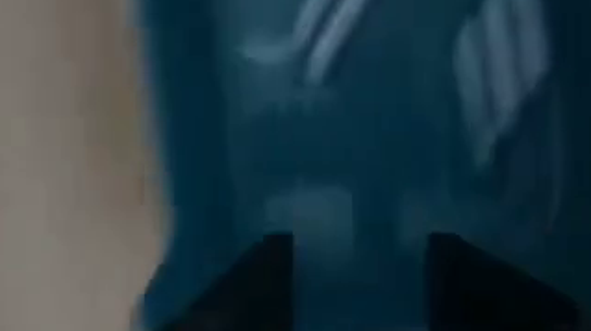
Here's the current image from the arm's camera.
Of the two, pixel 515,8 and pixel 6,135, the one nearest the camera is pixel 515,8.
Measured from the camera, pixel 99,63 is 22.4cm away.
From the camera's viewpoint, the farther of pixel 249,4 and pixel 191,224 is pixel 249,4.
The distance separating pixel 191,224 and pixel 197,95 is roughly 4.1cm.
